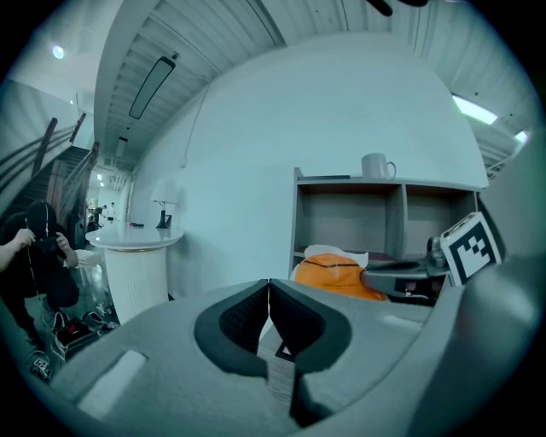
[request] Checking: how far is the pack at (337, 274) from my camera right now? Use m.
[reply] 0.19
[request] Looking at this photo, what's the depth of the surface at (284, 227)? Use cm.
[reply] 53
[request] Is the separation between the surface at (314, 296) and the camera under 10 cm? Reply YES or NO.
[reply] YES
